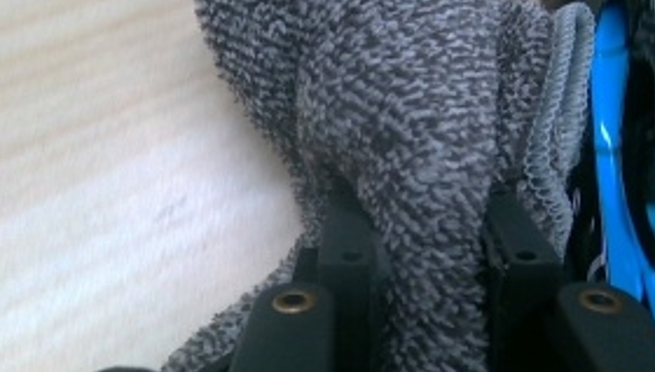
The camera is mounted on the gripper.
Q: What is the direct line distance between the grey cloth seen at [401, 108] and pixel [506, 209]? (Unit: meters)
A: 0.024 meters
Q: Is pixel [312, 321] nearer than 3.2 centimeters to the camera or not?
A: No
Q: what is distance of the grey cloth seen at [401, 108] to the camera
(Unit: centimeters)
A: 7.7 centimeters
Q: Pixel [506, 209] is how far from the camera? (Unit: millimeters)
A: 80 millimeters
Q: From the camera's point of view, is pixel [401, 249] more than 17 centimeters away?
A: No
